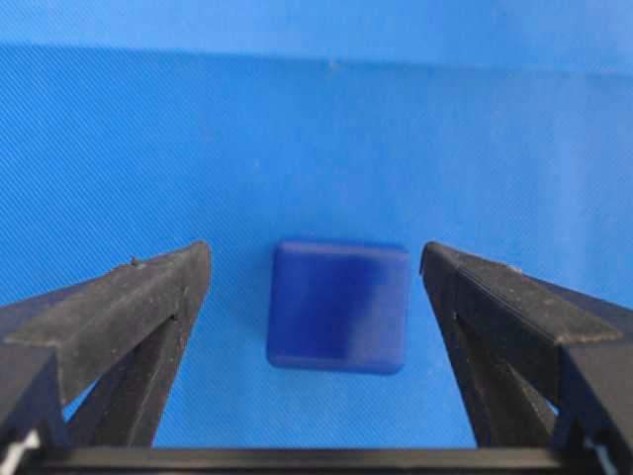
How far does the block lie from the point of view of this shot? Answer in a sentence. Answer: The depth of the block is 0.183 meters.
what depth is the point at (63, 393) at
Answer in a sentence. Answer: Along the camera's viewing axis, the point at (63, 393) is 0.092 meters out.
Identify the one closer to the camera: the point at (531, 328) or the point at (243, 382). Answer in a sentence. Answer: Out of the point at (531, 328) and the point at (243, 382), closest to the camera is the point at (531, 328).
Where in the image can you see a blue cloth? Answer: (316, 148)
